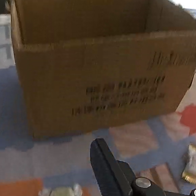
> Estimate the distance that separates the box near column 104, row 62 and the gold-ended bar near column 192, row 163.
approx 186 mm
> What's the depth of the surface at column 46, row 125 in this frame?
248 mm or so.
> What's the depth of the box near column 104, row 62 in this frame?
200 mm.
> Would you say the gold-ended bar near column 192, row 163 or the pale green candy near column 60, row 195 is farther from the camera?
My answer is the gold-ended bar.
